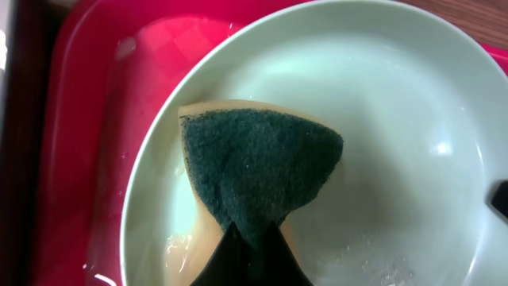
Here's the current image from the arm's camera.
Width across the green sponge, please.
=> approx. 2.3 inches
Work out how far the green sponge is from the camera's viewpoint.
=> approx. 3.2 inches
